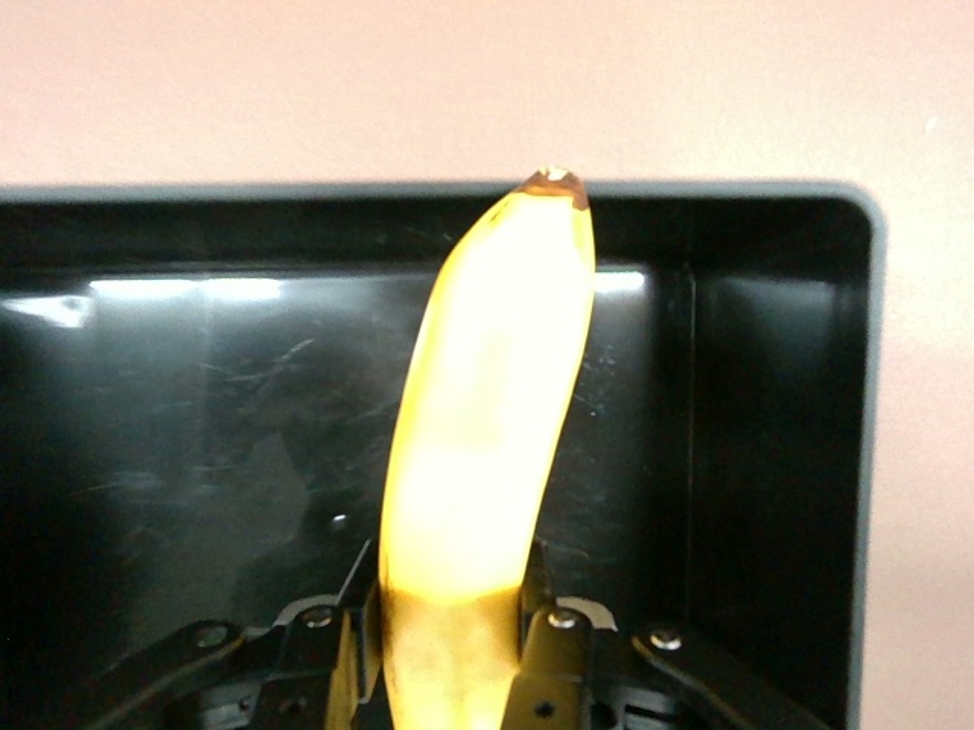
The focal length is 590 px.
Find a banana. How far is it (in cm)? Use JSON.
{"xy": [495, 364], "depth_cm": 11.8}
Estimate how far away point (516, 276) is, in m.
0.117
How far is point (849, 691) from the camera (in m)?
0.163
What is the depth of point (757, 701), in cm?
9.3
